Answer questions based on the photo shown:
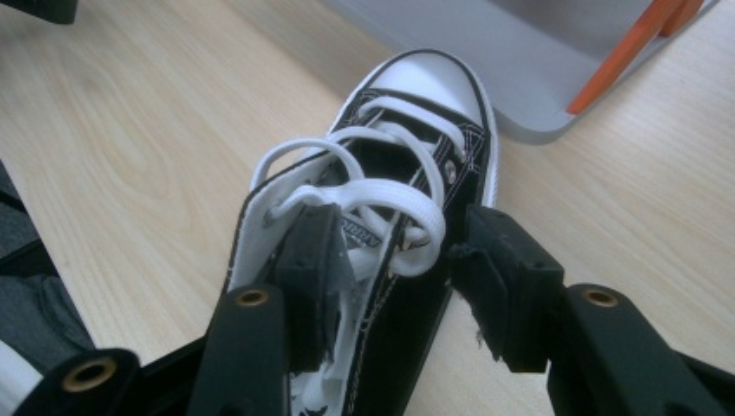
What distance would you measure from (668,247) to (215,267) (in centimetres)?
23.2

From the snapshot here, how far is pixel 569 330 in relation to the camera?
0.064 metres

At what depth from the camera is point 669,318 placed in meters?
0.177

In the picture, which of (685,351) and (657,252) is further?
(657,252)

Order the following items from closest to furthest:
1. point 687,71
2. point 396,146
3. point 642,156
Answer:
point 396,146, point 642,156, point 687,71

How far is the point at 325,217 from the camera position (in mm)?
89

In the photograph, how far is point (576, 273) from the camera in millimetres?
188

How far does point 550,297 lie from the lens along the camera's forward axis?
0.071m

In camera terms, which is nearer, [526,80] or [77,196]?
[77,196]

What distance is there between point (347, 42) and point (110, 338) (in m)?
0.228

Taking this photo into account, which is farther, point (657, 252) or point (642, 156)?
point (642, 156)

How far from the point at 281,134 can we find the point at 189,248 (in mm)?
84

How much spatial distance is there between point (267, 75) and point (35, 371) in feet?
0.771

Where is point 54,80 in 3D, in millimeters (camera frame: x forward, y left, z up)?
(253, 211, 86)

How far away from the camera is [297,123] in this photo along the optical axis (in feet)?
0.764

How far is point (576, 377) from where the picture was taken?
0.063 meters

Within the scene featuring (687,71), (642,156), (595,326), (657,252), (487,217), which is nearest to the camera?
(595,326)

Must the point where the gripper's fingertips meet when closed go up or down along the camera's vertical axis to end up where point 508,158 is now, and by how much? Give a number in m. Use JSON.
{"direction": "up", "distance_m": 0.036}

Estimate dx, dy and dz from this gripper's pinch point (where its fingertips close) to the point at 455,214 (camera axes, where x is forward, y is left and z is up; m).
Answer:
(0.031, -0.025, 0.004)

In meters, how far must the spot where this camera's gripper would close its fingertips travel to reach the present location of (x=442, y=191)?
0.038

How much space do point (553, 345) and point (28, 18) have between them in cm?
40.2

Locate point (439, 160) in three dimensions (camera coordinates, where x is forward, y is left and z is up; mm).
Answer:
(153, -29, 19)

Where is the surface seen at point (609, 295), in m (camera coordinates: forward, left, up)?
(0.068, -0.044, -0.016)

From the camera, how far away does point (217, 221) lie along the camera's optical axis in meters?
0.201

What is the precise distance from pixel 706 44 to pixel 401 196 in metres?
0.308

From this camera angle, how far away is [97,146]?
22.5 centimetres

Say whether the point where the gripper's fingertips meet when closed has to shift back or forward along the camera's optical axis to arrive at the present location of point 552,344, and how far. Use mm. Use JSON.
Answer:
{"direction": "back", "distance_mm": 40}
